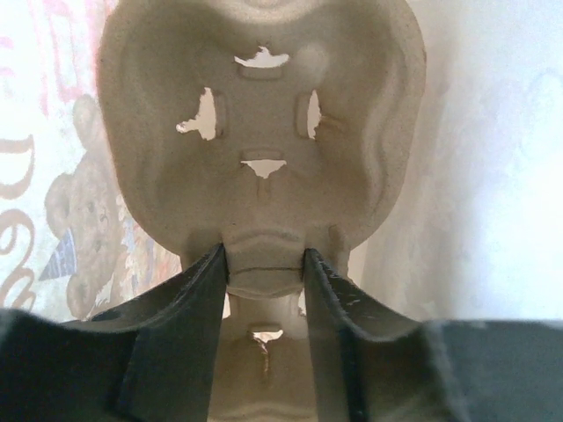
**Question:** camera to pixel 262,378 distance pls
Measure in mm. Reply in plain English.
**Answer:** It's roughly 193 mm from the lens.

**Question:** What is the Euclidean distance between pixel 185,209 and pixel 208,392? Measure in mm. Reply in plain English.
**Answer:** About 69 mm apart.

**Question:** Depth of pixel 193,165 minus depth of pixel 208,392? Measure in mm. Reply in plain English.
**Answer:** It's 35 mm farther away.

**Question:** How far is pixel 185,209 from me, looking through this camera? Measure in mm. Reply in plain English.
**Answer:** 141 mm from the camera.

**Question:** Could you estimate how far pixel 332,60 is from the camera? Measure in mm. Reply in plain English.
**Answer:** It's about 131 mm away.

